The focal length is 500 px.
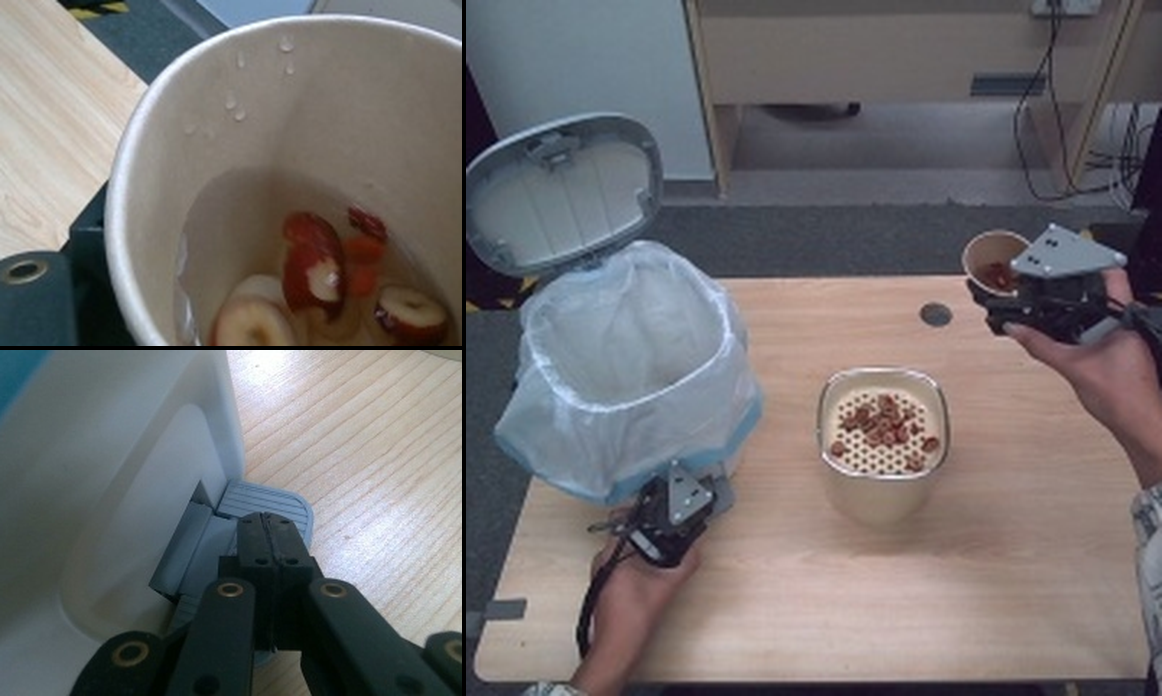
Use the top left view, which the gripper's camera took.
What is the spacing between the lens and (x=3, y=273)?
2.78 inches

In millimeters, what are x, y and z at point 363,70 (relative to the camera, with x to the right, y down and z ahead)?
(29, -22, 106)

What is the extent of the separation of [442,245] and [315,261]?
1.16 inches

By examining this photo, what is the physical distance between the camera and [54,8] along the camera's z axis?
0.565m

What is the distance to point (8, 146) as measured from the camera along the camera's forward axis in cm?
42.2

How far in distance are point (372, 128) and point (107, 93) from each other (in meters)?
0.421

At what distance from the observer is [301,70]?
0.107m

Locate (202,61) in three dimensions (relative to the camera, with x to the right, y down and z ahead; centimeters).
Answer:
(-0.5, -2.0, 9.1)

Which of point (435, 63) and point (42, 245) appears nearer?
point (435, 63)

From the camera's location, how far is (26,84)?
1.557 feet

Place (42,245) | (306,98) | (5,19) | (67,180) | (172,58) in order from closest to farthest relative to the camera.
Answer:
(306,98), (42,245), (67,180), (5,19), (172,58)

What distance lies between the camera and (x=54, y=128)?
1.482 ft

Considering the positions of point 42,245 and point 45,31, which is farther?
point 45,31

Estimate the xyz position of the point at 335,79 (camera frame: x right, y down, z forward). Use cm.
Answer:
(2.4, -2.1, 11.0)

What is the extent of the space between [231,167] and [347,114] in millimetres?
30

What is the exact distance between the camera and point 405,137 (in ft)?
0.366

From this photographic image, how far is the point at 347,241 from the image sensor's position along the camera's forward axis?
0.432ft

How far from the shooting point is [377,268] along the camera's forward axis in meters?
0.127

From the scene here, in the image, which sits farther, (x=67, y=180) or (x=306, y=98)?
(x=67, y=180)

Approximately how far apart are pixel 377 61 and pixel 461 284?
0.051m

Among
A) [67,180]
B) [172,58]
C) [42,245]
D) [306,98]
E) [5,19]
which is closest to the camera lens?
[306,98]

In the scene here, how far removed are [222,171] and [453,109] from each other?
0.164 ft

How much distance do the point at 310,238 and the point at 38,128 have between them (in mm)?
373
